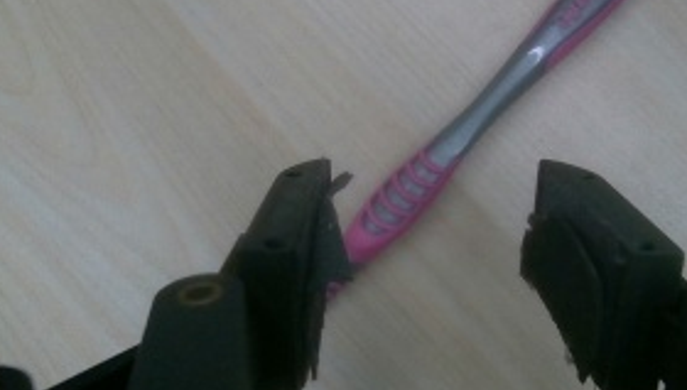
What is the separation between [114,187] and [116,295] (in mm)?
32

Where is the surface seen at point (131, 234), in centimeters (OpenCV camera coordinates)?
(-6.2, 1.1, 16.2)

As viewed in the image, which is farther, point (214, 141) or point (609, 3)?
point (214, 141)

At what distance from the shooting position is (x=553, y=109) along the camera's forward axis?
0.461ft

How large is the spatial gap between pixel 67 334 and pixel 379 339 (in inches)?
3.63

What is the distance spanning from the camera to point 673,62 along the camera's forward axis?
13.5cm

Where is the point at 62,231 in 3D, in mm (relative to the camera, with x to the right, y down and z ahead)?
(-83, 11, 165)

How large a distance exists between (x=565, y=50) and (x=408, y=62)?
42 millimetres

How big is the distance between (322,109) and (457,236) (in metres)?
0.052

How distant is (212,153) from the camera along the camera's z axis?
15.7cm

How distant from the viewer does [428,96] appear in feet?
0.479

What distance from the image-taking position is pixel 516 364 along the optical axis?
144mm

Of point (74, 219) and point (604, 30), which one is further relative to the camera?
point (74, 219)

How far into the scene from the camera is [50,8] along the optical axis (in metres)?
0.164

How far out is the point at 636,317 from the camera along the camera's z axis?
0.233 ft

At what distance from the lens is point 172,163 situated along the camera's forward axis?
15.9cm

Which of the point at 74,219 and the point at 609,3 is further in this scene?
the point at 74,219

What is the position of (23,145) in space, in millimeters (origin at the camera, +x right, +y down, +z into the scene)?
(-96, -15, 167)

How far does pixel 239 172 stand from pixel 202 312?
9.2 centimetres

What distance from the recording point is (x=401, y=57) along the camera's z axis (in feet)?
0.482

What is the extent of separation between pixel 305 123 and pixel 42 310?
96 mm
